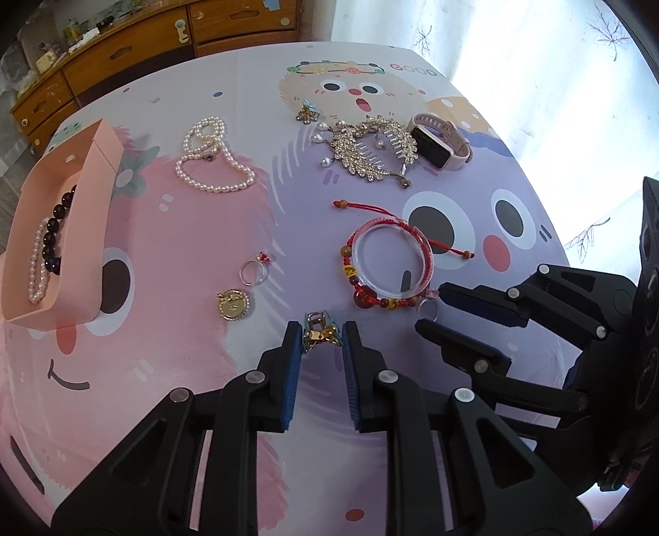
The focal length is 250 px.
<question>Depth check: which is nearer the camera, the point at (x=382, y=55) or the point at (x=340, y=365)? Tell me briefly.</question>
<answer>Should be the point at (x=340, y=365).</answer>
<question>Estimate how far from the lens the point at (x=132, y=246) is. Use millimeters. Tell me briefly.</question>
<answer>Depth: 153 mm.</answer>
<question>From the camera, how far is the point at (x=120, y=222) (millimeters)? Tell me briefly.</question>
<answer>Around 159 mm.</answer>
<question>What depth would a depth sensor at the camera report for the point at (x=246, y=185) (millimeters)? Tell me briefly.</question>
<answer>That's 176 mm.</answer>
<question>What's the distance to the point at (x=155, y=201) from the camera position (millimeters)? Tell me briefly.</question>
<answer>Roughly 168 mm.</answer>
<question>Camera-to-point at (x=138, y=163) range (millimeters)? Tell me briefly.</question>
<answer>The point at (x=138, y=163) sits about 182 mm away.</answer>
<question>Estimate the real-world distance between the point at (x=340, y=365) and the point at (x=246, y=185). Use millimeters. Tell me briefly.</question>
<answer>roughly 140 mm</answer>
